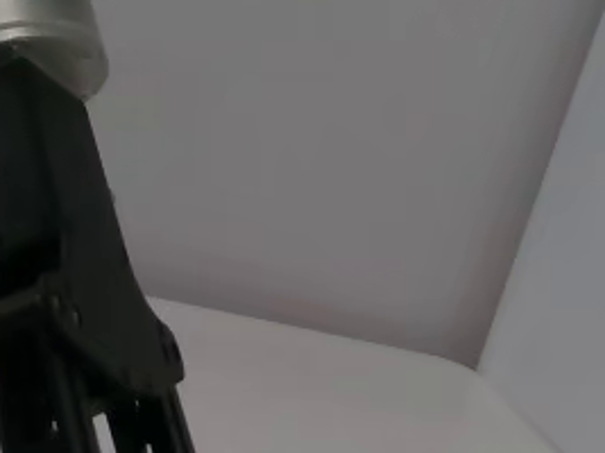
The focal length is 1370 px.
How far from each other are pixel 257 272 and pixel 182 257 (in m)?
0.04

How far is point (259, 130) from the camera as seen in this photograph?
2.469 ft

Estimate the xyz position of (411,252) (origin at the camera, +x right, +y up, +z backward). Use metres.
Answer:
(0.064, -0.015, -0.804)

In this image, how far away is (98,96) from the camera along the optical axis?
28.42 inches

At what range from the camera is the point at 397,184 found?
786 millimetres

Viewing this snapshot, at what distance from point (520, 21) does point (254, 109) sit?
0.524 feet

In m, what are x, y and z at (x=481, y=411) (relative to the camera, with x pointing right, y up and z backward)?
(0.098, -0.101, -0.760)

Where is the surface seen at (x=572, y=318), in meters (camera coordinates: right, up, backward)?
(0.145, -0.049, -0.746)

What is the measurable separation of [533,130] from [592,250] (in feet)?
0.29

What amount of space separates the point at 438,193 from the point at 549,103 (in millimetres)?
83

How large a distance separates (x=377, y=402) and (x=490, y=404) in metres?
0.08

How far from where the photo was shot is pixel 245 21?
72.9 centimetres

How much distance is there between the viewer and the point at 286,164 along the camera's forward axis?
2.507ft

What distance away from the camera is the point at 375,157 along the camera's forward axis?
777 millimetres

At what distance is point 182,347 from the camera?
707mm

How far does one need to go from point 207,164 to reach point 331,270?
0.332 ft

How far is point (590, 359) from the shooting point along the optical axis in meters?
0.73

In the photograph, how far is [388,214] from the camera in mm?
792
